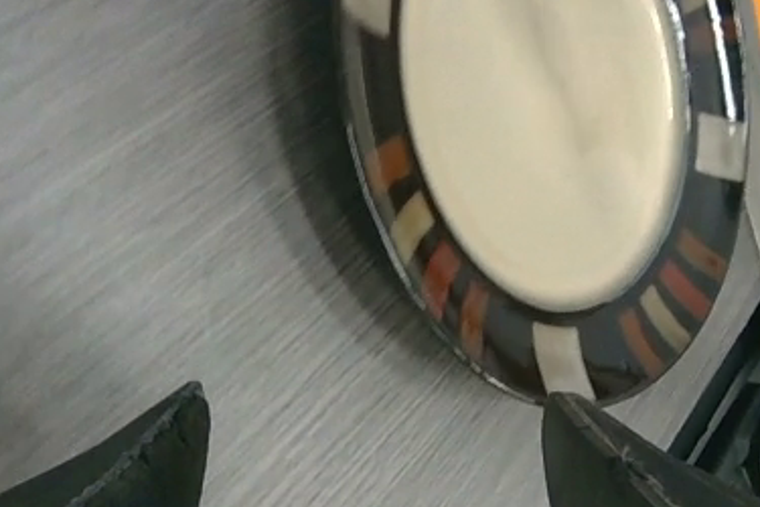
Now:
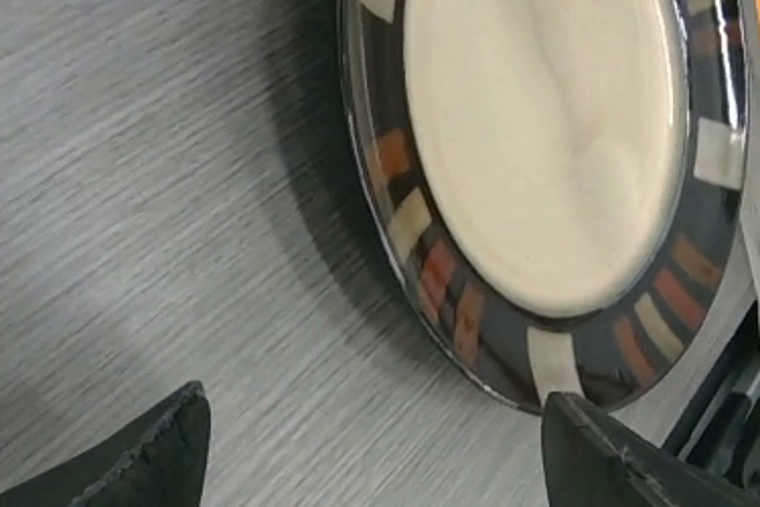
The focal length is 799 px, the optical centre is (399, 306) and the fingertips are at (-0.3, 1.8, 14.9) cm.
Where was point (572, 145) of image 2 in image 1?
[572, 143]
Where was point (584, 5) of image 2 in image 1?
[579, 8]
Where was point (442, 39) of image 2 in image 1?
[438, 49]
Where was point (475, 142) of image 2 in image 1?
[475, 146]
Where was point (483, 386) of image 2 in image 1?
[492, 381]
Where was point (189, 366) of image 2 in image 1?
[206, 368]
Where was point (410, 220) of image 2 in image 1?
[412, 223]
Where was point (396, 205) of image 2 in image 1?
[397, 209]
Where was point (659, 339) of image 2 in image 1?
[666, 330]
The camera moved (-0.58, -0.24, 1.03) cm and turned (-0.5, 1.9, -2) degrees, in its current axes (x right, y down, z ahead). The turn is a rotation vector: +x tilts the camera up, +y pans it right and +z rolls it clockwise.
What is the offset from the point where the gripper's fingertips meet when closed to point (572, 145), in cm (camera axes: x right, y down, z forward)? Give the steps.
In image 1: (572, 143)
Lens distortion: small
With the camera's turn undone = (572, 143) rotated by (0.5, -1.9, 2) degrees = (550, 142)
Disparity in x = 550 − 572 = -22 px
Pixels from centre = 550 − 399 = 151 px
Depth = (focal length × move right − pixels from centre × move ahead) ÷ disparity = (799 × (-0.58) − 151 × 1.03) ÷ (-22) = (-463.42 − 155.53) ÷ (-22) = -618.95 ÷ (-22) = 28.1 cm
Right of the camera = (x − centre x) × depth ÷ focal length = (572 − 399) × 28.1 ÷ 799 = 6.1 cm
Down from the camera = (y − centre y) × depth ÷ focal length = (145 − 306) × 28.1 ÷ 799 = -5.7 cm
Offset = (right, down, depth) − fingertips = (6.1, -5.7, 28.1) − (-0.3, 1.8, 14.9) = (6.4, -7.5, 13.2) cm
Between the fingers? no
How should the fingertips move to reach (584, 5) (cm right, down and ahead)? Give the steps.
In image 1: (579, 8)
Lens distortion: small
With the camera's turn undone = (579, 8) rotated by (0.5, -1.9, 2) degrees = (562, 8)
Disparity in x = 562 − 584 = -22 px
Pixels from centre = 562 − 399 = 163 px
Depth = (focal length × move right − pixels from centre × move ahead) ÷ disparity = (799 × (-0.58) − 163 × 1.03) ÷ (-22) = (-463.42 − 167.89) ÷ (-22) = -631.31 ÷ (-22) = 28.7 cm
Right of the camera = (x − centre x) × depth ÷ focal length = (584 − 399) × 28.7 ÷ 799 = 6.6 cm
Down from the camera = (y − centre y) × depth ÷ focal length = (5 − 306) × 28.7 ÷ 799 = -10.8 cm
Offset = (right, down, depth) − fingertips = (6.6, -10.8, 28.7) − (-0.3, 1.8, 14.9) = (6.9, -12.6, 13.8) cm
Between the fingers? no
